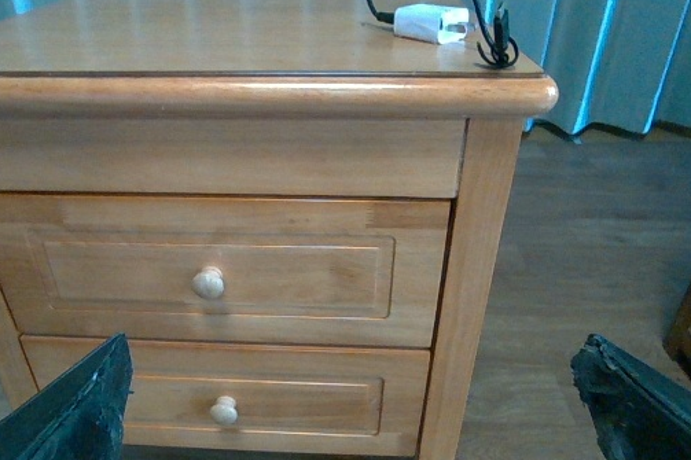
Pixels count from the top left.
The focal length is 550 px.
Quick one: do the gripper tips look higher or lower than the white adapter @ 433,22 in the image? lower
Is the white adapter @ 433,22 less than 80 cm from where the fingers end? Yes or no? yes
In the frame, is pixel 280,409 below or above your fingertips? below
